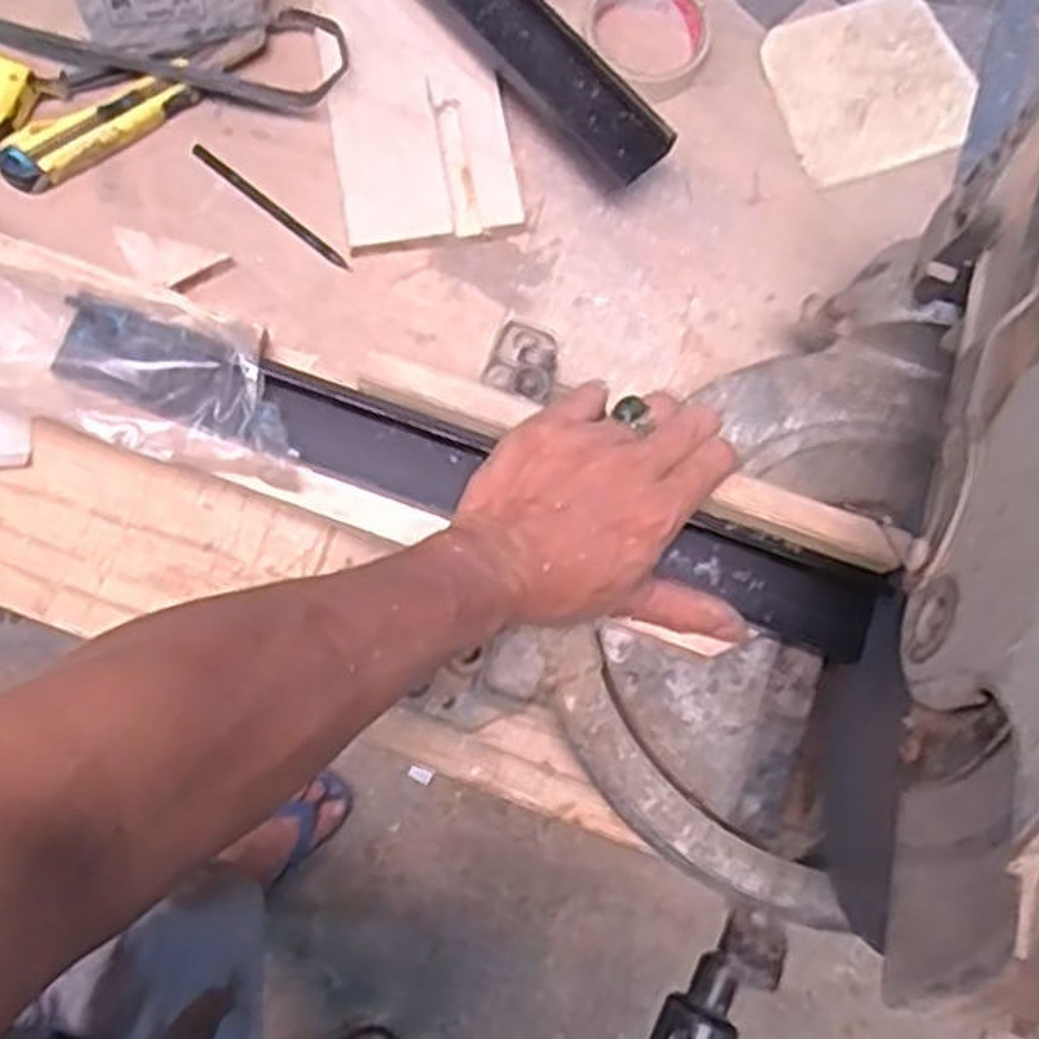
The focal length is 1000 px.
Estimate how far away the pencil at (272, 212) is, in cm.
67.3
